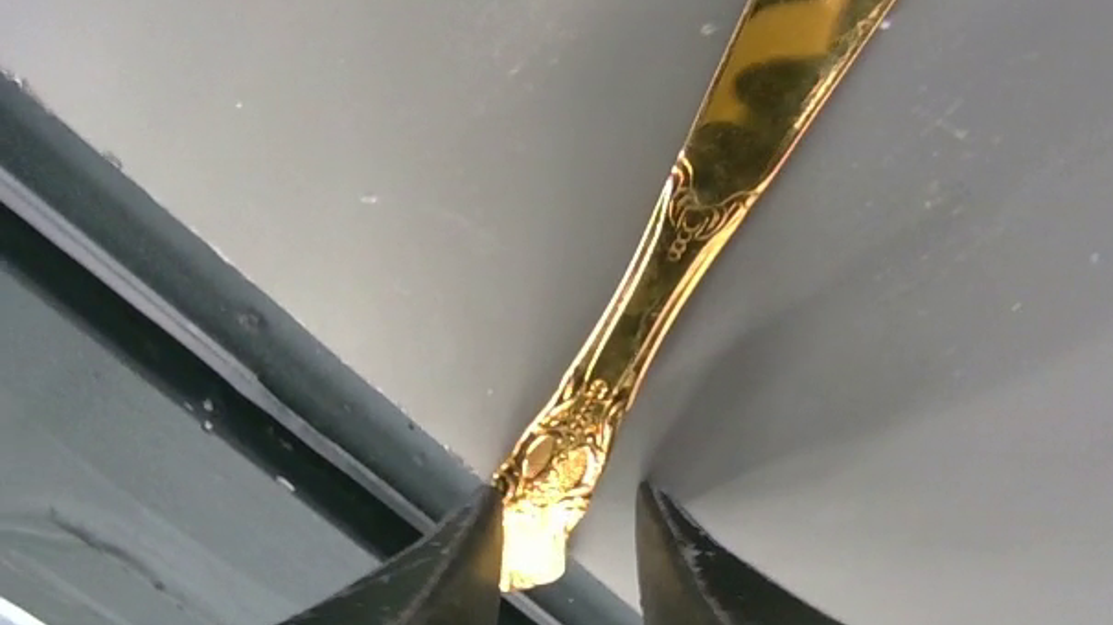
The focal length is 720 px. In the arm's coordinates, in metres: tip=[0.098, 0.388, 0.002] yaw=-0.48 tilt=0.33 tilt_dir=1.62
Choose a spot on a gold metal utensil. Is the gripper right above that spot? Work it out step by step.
Gold metal utensil: pixel (815, 8)
Spot straight below the gripper: (570, 497)
Gap right in the picture ≈ 0.033 m
Gap up in the picture ≈ 0.090 m
Picture right, in the arm's axes = (cos(yaw), sin(yaw)) = (cos(-0.48), sin(-0.48)) = (0.887, -0.462)
Picture up, in the arm's axes = (-sin(yaw), cos(yaw)) = (0.462, 0.887)
Move = gap right × picture right + gap up × picture up = 0.033 × (0.887, -0.462) + 0.090 × (0.462, 0.887) = (0.071, 0.065) m
New position = tip + move = (0.098, 0.388) + (0.071, 0.065) = (0.169, 0.453) m
Distance to move = √(0.071² + 0.065²) = 0.096 m
Lined up (within 0.02 m)? 0.096 ≥ 0.02, so no
